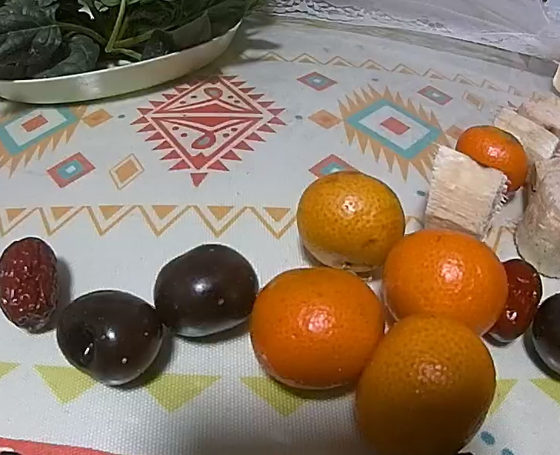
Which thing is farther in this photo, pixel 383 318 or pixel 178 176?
pixel 178 176

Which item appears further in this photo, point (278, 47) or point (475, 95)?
point (278, 47)

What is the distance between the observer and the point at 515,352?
0.140 metres

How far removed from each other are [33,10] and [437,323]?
0.243m

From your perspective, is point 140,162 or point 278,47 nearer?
point 140,162

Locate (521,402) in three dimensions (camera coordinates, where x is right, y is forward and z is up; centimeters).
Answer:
(7.7, 12.6, -5.0)

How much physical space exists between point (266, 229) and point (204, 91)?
11.4 centimetres

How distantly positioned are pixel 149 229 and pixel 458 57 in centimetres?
28.0

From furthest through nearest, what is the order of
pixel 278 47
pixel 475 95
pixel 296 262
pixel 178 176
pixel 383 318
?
pixel 278 47 → pixel 475 95 → pixel 178 176 → pixel 296 262 → pixel 383 318

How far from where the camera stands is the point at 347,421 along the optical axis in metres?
0.119

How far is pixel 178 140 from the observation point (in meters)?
0.212

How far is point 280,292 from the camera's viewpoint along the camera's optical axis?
11.2 cm

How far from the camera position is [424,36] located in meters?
0.336

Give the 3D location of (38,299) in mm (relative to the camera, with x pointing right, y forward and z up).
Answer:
(-71, 126, -19)

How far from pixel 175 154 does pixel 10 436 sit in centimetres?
13.5

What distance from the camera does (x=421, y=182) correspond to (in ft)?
0.661

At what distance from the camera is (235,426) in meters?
0.116

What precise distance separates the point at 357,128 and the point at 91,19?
0.156 meters

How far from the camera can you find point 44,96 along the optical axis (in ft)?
0.744

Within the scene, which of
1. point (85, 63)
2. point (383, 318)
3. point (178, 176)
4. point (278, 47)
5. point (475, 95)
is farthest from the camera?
point (278, 47)

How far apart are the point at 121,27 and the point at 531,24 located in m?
0.300

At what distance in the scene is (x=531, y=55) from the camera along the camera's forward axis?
1.055ft

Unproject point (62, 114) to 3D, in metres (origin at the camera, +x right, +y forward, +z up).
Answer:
(-0.114, 0.231, 0.065)
